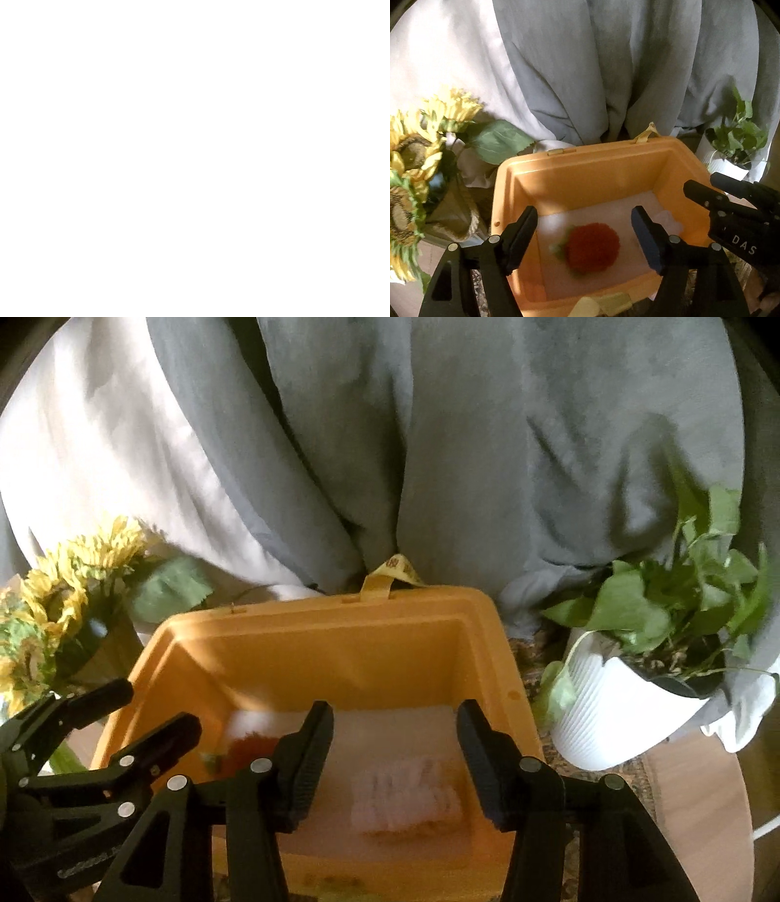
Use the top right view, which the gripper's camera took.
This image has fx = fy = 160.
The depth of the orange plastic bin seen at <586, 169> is 225 mm.
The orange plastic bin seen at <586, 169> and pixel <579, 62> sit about 154 mm from each other.
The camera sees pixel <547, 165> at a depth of 204 mm.
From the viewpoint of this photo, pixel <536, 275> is 168 mm away.
